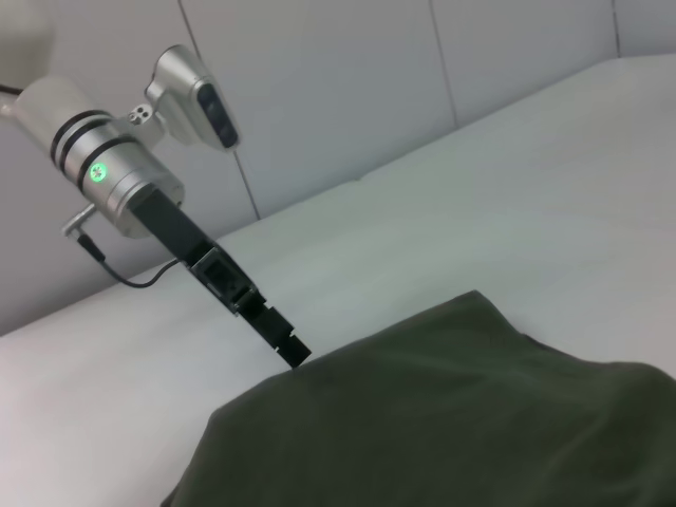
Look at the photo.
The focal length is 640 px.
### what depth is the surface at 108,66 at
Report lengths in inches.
31.5

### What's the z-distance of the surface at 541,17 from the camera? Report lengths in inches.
43.5

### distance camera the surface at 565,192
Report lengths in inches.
26.3

